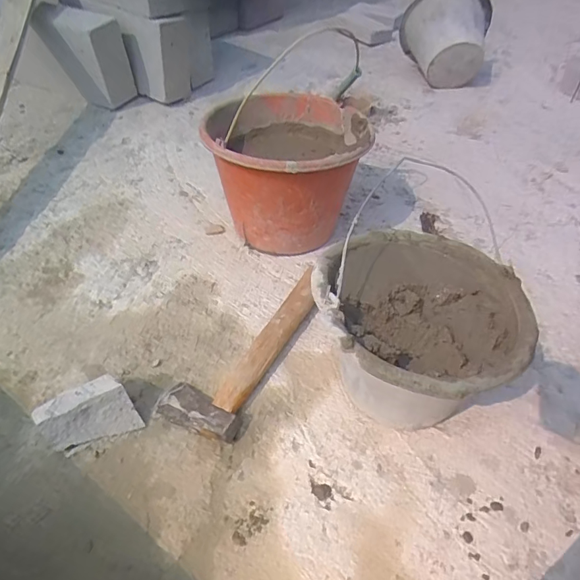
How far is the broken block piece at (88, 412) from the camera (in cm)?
56.6
